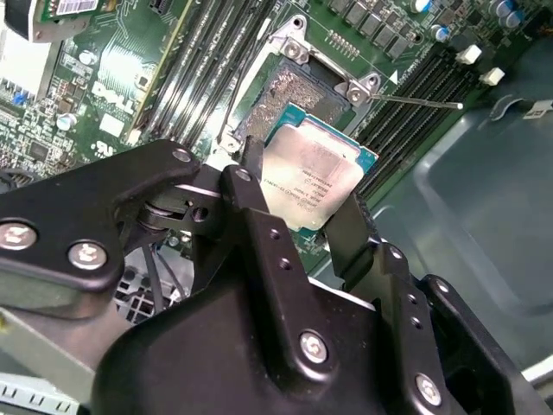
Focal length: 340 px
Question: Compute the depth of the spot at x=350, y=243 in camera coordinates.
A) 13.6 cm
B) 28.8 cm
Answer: A

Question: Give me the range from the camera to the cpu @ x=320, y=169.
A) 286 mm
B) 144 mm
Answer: B

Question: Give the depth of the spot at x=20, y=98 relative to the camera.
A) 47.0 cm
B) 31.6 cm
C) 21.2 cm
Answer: C

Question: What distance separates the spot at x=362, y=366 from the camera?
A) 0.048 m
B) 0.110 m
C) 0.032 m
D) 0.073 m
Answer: D

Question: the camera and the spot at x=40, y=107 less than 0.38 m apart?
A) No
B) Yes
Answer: B

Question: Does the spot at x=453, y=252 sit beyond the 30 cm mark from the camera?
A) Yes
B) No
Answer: B

